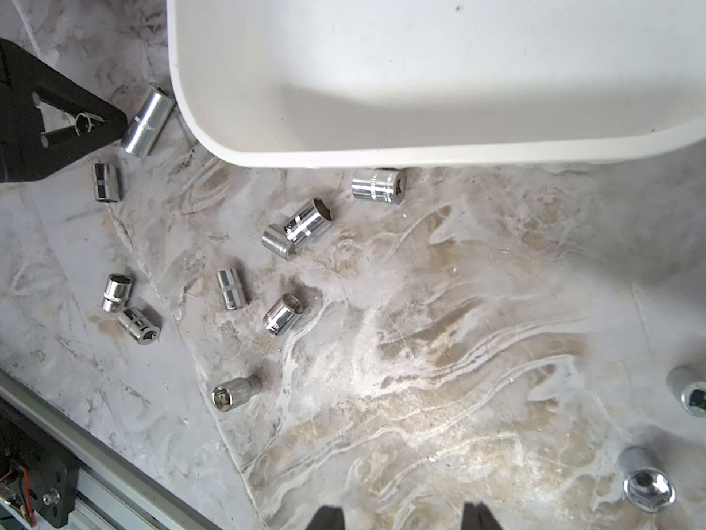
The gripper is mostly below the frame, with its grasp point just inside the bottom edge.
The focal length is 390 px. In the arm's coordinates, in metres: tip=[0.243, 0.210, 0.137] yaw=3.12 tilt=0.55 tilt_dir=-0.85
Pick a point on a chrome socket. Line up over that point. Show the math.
Chrome socket: at (288, 308)
Going straight down, the gripper lands at: (494, 391)
Gap right in the picture ≈ -0.122 m
Gap up in the picture ≈ 0.038 m
Picture right, in the arm's axes = (cos(yaw), sin(yaw)) = (cos(3.12), sin(3.12)) = (-1.000, 0.022)
Picture up, in the arm's axes = (-sin(yaw), cos(yaw)) = (-0.022, -1.000)
Move = gap right · picture right + gap up · picture up = -0.122 · (-1.000, 0.022) + 0.038 · (-0.022, -1.000) = (0.121, -0.041) m
Goal = tip + move = (0.243, 0.210) + (0.121, -0.041) = (0.364, 0.169) m
Distance to move = √(0.121² + (-0.041)²) = 0.128 m
Already lined up (within 0.02 m)? 0.128 ≥ 0.02, so no
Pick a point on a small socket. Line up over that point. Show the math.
Small socket: at (142, 329)
Going straight down, the gripper lands at: (494, 391)
Gap right in the picture ≈ -0.255 m
Gap up in the picture ≈ 0.018 m
Picture right, in the arm's axes = (cos(yaw), sin(yaw)) = (cos(3.12), sin(3.12)) = (-1.000, 0.022)
Picture up, in the arm's axes = (-sin(yaw), cos(yaw)) = (-0.022, -1.000)
Move = gap right · picture right + gap up · picture up = -0.255 · (-1.000, 0.022) + 0.018 · (-0.022, -1.000) = (0.255, -0.024) m
Goal = tip + move = (0.243, 0.210) + (0.255, -0.024) = (0.498, 0.186) m
Distance to move = √(0.255² + (-0.024)²) = 0.256 m
Already lined up (within 0.02 m)? 0.256 ≥ 0.02, so no
